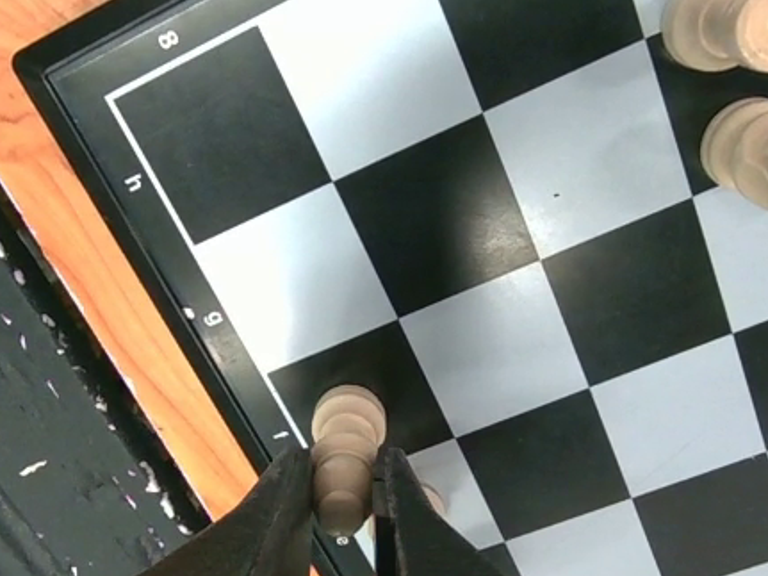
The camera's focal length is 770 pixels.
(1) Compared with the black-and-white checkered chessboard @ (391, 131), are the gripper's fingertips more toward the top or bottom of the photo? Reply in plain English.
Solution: The gripper's fingertips are nearer the bottom of the photo than the black-and-white checkered chessboard @ (391, 131).
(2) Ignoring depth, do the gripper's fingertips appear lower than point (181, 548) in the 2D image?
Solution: No.
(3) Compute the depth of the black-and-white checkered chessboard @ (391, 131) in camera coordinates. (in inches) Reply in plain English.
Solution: Maybe 6 inches.
